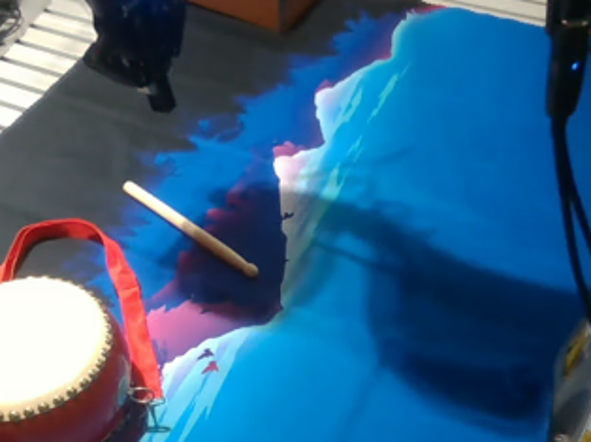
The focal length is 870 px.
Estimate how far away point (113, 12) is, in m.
0.737
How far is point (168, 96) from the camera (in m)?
0.829
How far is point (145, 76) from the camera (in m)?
0.795
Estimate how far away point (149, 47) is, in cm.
77.6
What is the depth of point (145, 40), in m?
0.769
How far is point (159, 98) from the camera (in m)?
0.819
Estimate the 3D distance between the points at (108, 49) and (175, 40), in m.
0.081
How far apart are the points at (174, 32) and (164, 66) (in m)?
0.033
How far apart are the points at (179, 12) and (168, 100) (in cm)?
8.3
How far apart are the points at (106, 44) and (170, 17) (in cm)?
8.6
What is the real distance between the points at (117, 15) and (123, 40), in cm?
2.2
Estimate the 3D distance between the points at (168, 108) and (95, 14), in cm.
12.0
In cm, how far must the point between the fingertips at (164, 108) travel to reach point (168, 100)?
0.9
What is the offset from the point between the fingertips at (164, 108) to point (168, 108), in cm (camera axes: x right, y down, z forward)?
0.5, 0.2, -1.2
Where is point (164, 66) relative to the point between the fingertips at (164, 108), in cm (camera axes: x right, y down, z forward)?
0.4, -3.2, -3.3
